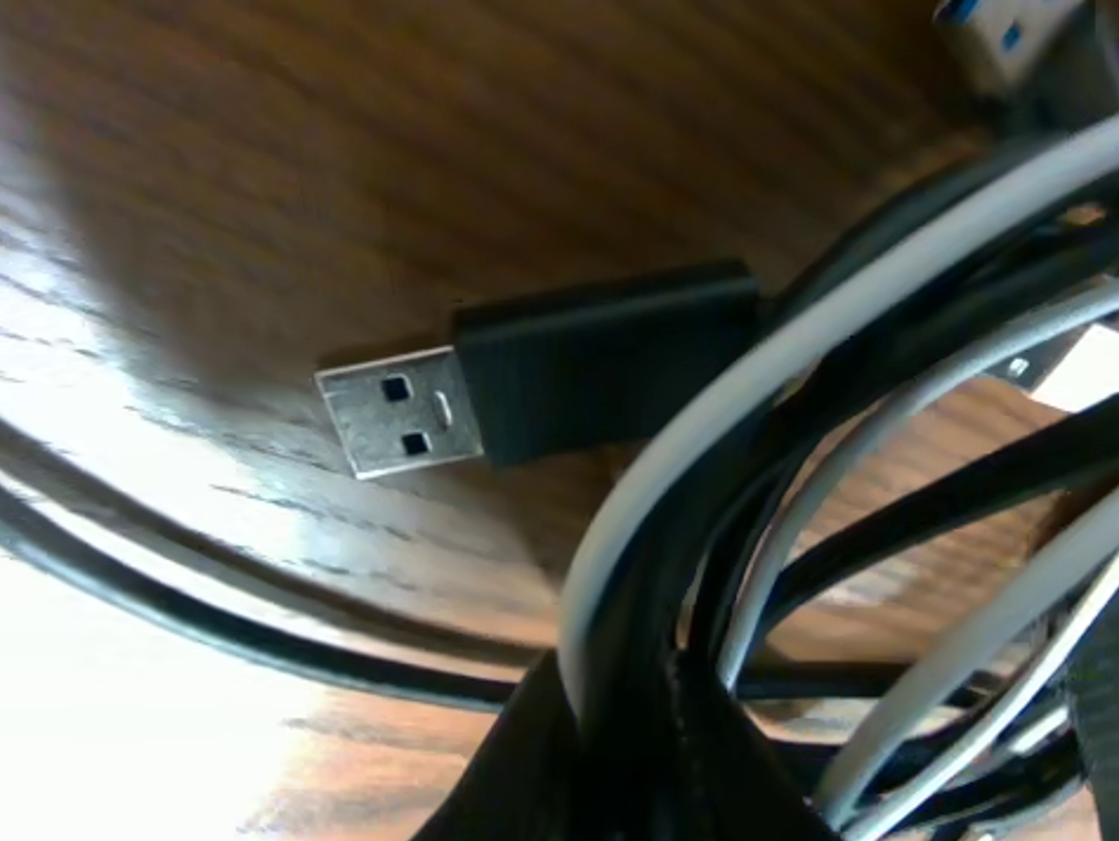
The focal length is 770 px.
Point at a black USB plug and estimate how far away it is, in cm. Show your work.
Pixel: (496, 405)
Opposite edges: (332, 416), (749, 336)
Apparent span = √((749 − 332)² + (416 − 336)²) = 425 px
Actual span ≈ 4.5 cm
Depth = focal length × actual span ÷ apparent span = 770 × 4.5 ÷ 425 = 8.2 cm
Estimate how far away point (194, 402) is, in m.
0.08
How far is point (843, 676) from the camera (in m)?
0.13
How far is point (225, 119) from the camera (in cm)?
6.5
